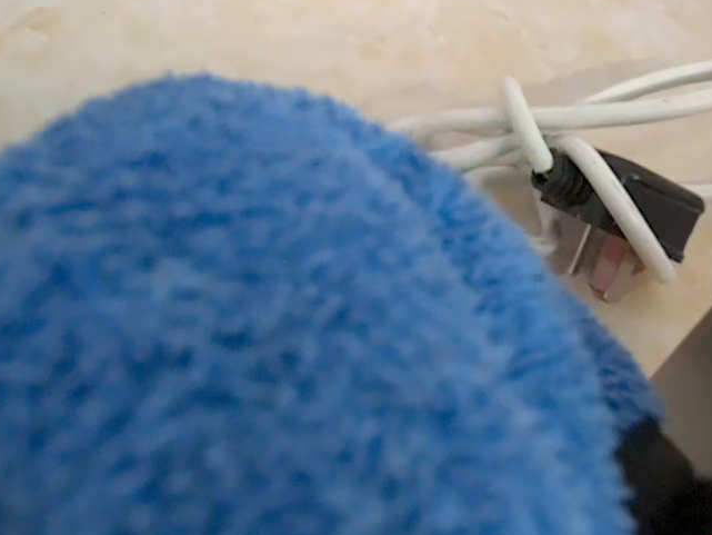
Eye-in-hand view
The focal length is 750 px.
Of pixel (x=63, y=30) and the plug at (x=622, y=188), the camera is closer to the plug at (x=622, y=188).
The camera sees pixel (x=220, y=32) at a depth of 31.0 cm.
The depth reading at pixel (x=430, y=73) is 30.1 cm.
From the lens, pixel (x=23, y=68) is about 29.8 cm away.
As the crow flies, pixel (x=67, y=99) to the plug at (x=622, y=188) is 20.3 cm.
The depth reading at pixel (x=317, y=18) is 31.4 cm.
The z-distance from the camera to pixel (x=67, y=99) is 29.1 cm.
